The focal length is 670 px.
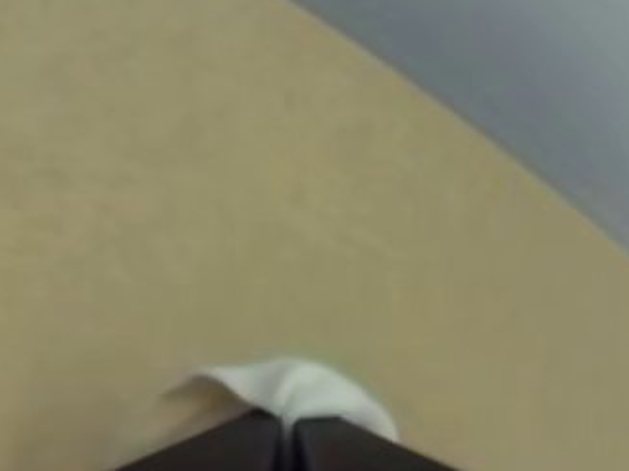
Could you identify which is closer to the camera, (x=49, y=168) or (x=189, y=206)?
(x=49, y=168)

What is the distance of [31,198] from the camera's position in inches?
9.04

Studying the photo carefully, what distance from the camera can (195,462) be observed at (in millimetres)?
73

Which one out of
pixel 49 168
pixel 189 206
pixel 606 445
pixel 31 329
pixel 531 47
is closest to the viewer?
pixel 31 329

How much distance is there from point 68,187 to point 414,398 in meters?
0.172

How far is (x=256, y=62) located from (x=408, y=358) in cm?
16.7

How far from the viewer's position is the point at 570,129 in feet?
1.821

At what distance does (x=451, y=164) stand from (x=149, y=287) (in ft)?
0.704

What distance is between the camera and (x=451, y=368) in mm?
308

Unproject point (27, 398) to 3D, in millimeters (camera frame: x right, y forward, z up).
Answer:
(-92, 195, -53)

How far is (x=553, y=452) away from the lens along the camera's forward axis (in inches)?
12.65

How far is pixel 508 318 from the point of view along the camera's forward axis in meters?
0.351

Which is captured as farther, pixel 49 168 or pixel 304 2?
pixel 304 2

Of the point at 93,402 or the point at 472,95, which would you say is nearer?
the point at 93,402

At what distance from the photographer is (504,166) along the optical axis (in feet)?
1.396

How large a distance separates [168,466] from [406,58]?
0.506 m

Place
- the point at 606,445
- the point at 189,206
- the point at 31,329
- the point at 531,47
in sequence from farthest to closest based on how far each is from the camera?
the point at 531,47 → the point at 606,445 → the point at 189,206 → the point at 31,329

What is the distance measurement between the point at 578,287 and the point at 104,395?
12.32 inches

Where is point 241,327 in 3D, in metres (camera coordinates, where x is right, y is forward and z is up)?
(-0.028, 0.255, -0.036)

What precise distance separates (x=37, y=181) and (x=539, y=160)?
18.61 inches

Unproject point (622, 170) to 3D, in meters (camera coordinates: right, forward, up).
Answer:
(0.289, 0.574, 0.062)

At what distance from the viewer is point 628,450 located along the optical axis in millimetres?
362

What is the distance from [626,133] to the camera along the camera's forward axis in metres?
0.544
